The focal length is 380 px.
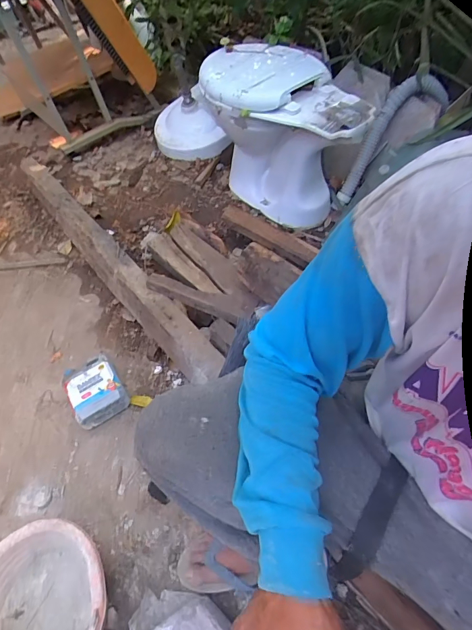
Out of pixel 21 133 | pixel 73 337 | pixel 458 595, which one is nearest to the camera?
pixel 458 595

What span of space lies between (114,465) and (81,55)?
1773mm

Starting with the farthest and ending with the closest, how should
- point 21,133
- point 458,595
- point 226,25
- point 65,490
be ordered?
point 21,133 → point 226,25 → point 65,490 → point 458,595

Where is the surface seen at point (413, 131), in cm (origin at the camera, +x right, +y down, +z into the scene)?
(51.8, -53.8, 111.0)

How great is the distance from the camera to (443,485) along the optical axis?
0.36 metres

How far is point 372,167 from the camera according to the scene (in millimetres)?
1182

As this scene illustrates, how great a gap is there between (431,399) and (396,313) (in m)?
0.12

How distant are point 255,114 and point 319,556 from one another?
1047 mm

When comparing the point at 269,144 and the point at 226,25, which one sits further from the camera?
the point at 226,25

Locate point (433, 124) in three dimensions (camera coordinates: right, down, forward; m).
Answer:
(0.559, -0.540, 1.075)

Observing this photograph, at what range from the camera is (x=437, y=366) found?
30.4cm

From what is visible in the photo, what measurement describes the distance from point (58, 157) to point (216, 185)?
2.682 ft

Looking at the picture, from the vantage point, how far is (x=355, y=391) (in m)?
0.53

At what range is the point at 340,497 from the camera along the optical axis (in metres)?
0.42

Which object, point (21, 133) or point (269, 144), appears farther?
point (21, 133)

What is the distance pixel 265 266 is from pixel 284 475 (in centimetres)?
62.7

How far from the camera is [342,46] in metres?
1.32

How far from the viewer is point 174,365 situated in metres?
1.01

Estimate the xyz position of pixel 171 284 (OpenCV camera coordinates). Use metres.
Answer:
(-0.171, -0.080, 1.006)

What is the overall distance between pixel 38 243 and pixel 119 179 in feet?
1.43

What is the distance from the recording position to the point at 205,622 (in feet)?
2.08

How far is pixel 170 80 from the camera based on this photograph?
169.8 cm
